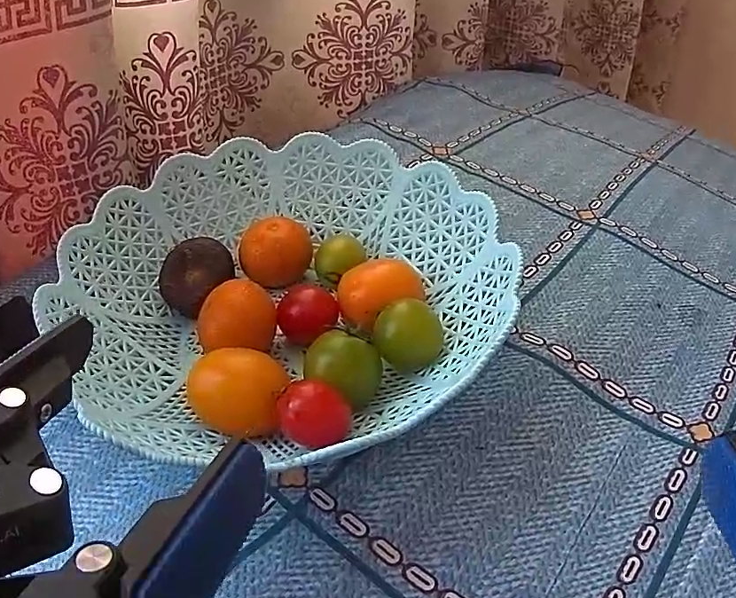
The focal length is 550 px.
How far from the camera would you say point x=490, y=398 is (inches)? 9.2 inches from the camera.
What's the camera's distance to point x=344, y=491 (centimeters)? That's 20.5 centimeters.
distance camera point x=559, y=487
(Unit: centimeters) Its depth is about 20.5 centimeters.
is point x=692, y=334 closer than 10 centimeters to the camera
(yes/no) no
